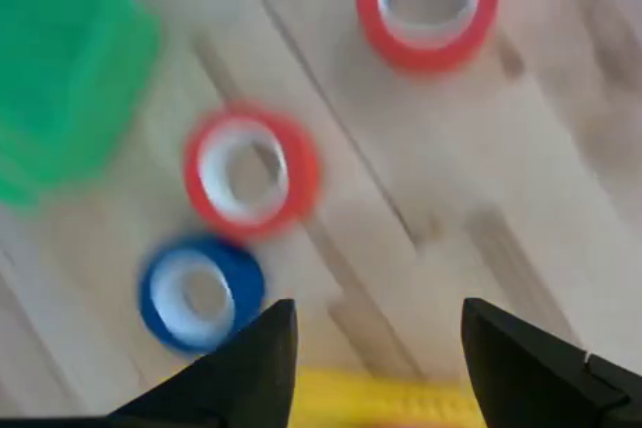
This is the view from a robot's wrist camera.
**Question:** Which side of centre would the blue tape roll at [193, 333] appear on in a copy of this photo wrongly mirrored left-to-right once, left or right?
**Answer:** right

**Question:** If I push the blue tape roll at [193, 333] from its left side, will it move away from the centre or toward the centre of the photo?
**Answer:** toward the centre

